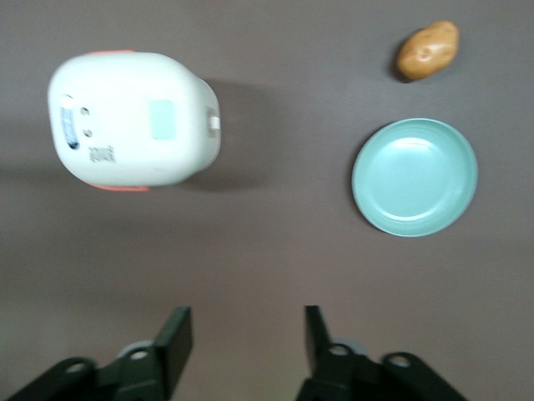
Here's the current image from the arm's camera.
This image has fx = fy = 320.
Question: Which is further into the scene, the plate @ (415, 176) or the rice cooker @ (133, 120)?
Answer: The plate

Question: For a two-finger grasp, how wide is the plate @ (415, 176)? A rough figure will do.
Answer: ~21 cm

